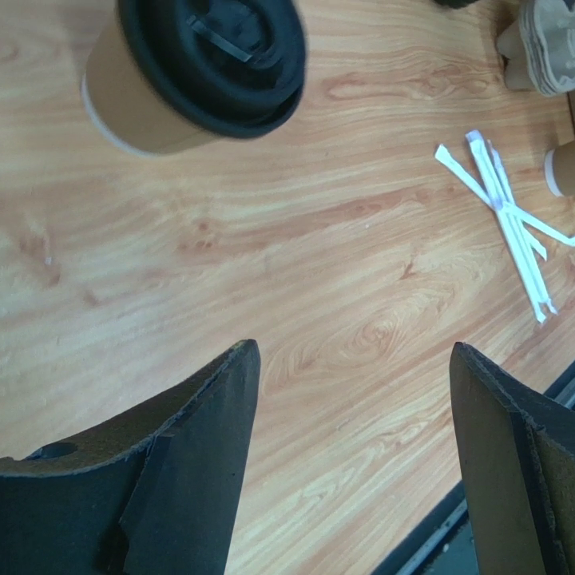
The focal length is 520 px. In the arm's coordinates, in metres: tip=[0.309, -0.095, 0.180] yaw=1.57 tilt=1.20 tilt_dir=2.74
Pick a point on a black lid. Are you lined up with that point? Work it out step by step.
Black lid: pixel (220, 49)
Spot straight below the gripper: (122, 364)
Offset right in the image ≈ -0.012 m (measured parallel to the ground, though from here the point appears right of the landing spot)
Offset up in the image ≈ 0.125 m
Image right, in the arm's axes = (cos(yaw), sin(yaw)) = (cos(1.57), sin(1.57)) = (0.001, 1.000)
Image up, in the arm's axes = (-sin(yaw), cos(yaw)) = (-1.000, 0.001)
Move = offset right × image right + offset up × image up = -0.012 × (0.001, 1.000) + 0.125 × (-1.000, 0.001) = (-0.125, -0.012) m
Target = tip + move = (0.309, -0.095) + (-0.125, -0.012) = (0.184, -0.107) m
Length of the move = √((-0.125)² + (-0.012)²) = 0.126 m
Lined up (within 0.02 m)? 0.126 ≥ 0.02, so no
